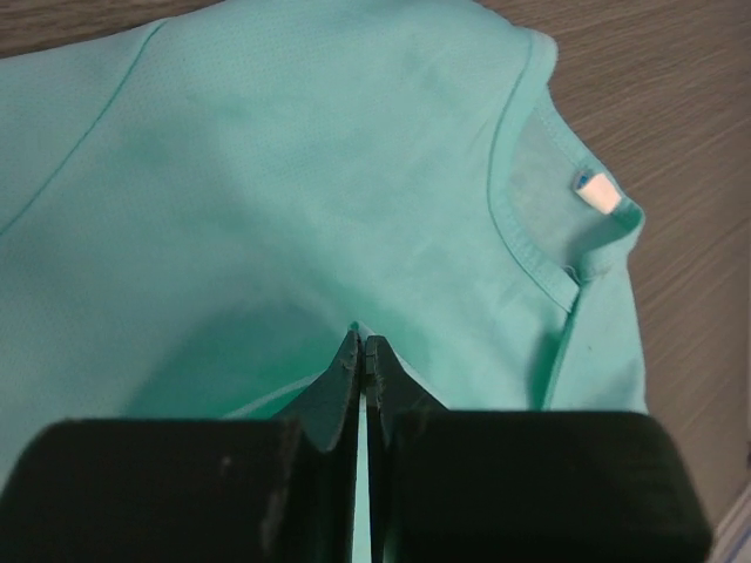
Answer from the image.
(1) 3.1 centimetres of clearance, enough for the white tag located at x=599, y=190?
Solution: Yes.
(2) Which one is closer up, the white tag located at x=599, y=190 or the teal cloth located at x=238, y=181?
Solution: teal cloth
